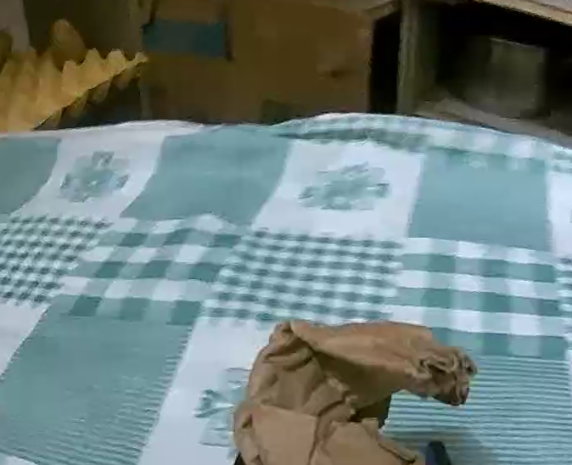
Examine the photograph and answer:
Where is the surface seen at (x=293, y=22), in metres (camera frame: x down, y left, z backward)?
(-0.254, -0.004, -0.595)

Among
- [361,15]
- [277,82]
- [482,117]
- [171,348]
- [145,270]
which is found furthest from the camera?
[482,117]

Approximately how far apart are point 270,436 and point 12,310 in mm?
189

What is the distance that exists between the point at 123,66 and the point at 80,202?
1.448 feet

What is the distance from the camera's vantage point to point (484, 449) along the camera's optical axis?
16.5 cm

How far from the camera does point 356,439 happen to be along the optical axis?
4.10 inches

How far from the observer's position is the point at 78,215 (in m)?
0.296

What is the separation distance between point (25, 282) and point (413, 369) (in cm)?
22.1

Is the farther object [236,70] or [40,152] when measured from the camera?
[236,70]

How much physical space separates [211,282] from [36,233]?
0.125m

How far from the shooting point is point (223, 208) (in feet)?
0.950

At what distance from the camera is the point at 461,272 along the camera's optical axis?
24.3 cm

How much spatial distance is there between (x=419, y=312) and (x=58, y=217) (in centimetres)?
21.5

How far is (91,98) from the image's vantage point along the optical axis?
0.632 m

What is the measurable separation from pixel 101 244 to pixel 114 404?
10.8cm

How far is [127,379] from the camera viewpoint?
19.8 cm

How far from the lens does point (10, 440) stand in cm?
17.4

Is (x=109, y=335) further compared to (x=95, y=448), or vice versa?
(x=109, y=335)

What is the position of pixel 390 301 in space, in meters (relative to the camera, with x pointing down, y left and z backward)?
(0.031, -0.047, -0.229)

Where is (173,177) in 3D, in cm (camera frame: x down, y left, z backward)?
(-3.5, 6.9, -31.5)

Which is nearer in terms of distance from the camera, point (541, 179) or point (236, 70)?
point (541, 179)

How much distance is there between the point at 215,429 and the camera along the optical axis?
0.178m

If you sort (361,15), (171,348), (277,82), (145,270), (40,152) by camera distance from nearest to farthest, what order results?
(171,348)
(145,270)
(40,152)
(361,15)
(277,82)
